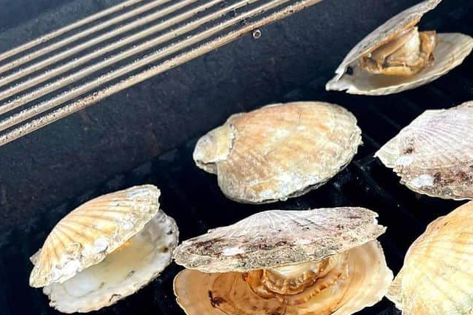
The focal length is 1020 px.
| the white shell interior camera distance | 59.6 centimetres. |
